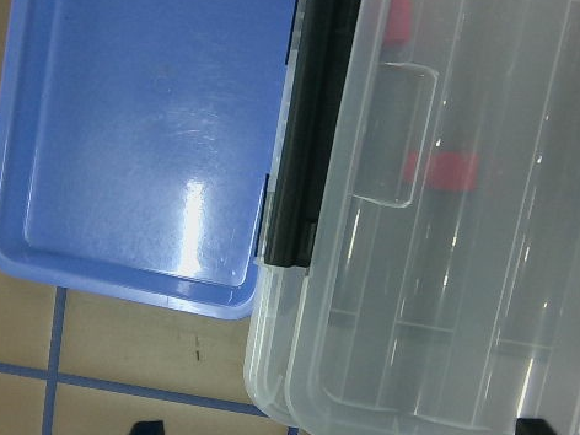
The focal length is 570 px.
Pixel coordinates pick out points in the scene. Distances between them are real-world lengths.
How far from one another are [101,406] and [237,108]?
0.318 meters

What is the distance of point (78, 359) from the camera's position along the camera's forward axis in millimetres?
556

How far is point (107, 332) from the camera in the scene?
21.66 inches

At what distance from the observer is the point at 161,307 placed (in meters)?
0.540

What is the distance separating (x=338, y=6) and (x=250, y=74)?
185 millimetres

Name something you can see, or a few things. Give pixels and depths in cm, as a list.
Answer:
- latch bar (307,133): 34.7 cm

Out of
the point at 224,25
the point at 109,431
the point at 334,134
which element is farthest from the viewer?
the point at 109,431

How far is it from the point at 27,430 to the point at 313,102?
45.3 cm

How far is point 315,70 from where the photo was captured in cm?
34.3

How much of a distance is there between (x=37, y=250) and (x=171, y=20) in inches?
9.83

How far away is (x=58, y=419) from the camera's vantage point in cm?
56.5

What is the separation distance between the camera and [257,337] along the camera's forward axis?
14.41 inches

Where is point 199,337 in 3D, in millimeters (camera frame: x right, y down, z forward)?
(-86, 114, 545)

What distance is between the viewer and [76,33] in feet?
1.717

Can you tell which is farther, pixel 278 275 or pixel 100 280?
pixel 100 280

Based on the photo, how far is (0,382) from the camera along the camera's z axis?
0.565 meters

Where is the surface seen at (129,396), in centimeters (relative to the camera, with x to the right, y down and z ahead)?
(-15.6, 17.4, 55.6)

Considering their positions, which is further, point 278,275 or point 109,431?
point 109,431
